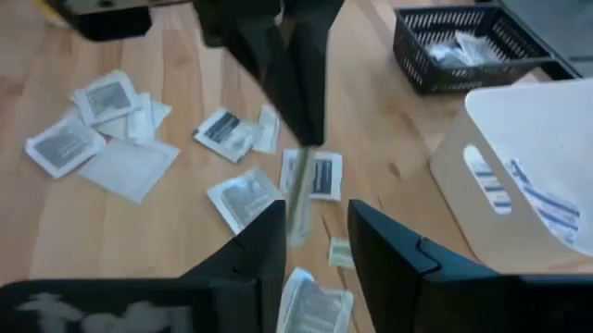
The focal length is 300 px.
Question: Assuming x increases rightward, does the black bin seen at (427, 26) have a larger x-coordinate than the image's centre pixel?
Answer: yes

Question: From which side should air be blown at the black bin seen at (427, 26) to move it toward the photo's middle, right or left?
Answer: right

